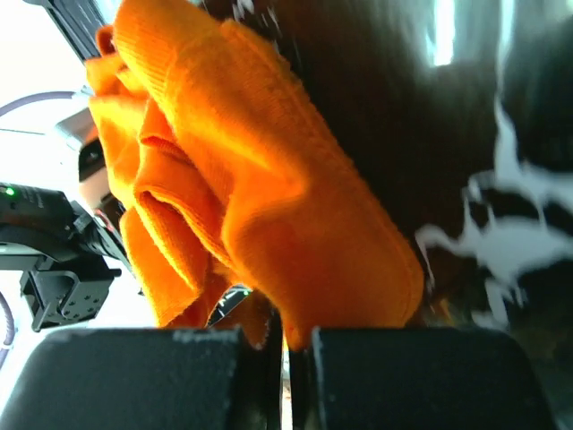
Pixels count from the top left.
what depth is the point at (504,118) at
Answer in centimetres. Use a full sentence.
The point at (504,118) sits 4.0 centimetres from the camera.

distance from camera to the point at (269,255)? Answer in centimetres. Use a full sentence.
From where the picture was taken, the point at (269,255) is about 6.9 centimetres away.

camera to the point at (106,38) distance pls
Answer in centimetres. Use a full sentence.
The depth at the point at (106,38) is 19.5 centimetres.

